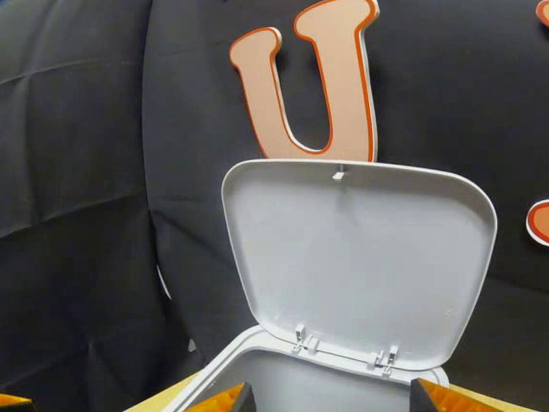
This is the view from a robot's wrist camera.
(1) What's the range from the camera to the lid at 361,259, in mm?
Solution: 200
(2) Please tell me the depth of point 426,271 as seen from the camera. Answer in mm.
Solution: 178
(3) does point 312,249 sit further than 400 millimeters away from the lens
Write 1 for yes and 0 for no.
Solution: 0
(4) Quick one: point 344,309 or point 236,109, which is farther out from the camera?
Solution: point 236,109
